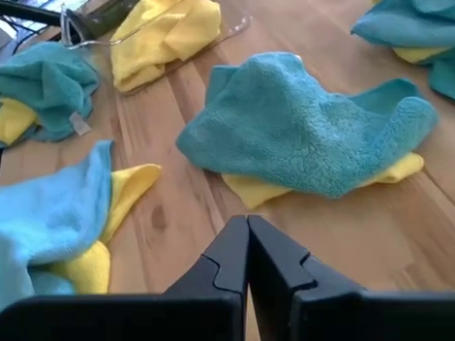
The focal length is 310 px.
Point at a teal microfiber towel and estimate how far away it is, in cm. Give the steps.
Position in the image: (292, 135)
Opposite edges: (205, 101), (413, 148)
Apparent size = √((413 - 205)² + (148 - 101)²) = 213 px
Physical size ≈ 20.5 cm
Distance from the camera = focal length · physical size / apparent size = 310 · 20.5 / 213 = 29.8 cm
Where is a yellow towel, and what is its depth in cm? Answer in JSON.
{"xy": [256, 192], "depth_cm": 29.9}
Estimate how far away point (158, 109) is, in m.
0.435
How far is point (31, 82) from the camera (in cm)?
45.9
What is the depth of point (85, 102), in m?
0.485
